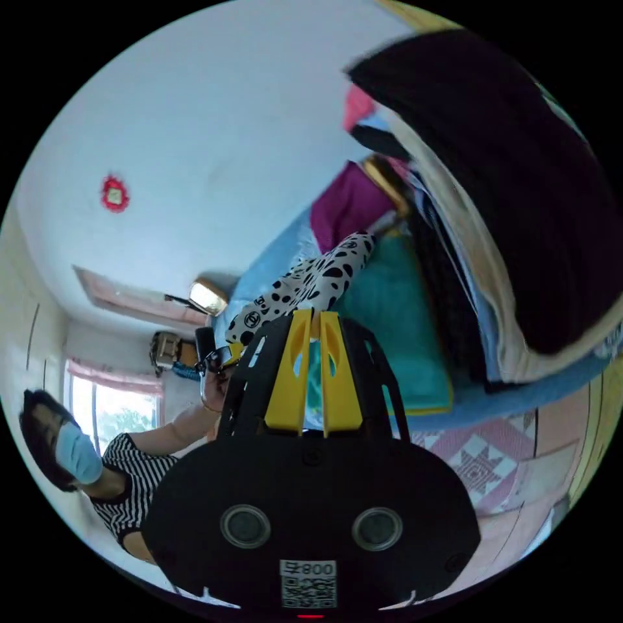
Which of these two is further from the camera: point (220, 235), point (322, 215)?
point (220, 235)
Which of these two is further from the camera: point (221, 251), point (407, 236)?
point (221, 251)
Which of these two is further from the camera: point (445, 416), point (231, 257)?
point (231, 257)
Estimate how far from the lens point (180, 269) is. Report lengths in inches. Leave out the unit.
53.8
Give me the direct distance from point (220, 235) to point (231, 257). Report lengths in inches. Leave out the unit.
9.3
